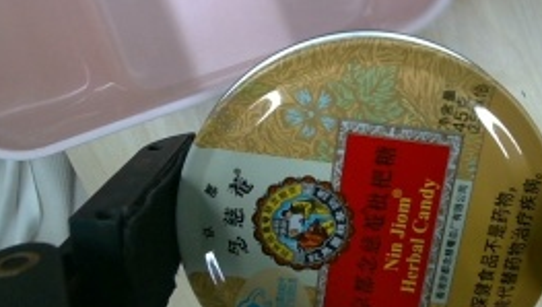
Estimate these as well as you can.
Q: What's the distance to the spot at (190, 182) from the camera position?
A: I'd estimate 7.4 cm.
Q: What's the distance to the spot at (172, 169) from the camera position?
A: I'd estimate 7.9 cm.
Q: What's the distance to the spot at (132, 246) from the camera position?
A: I'd estimate 6.5 cm.
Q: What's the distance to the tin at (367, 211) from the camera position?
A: I'd estimate 6.8 cm.
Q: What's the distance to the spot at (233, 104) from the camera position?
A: I'd estimate 7.0 cm.
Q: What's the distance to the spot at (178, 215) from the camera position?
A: I'd estimate 7.6 cm.
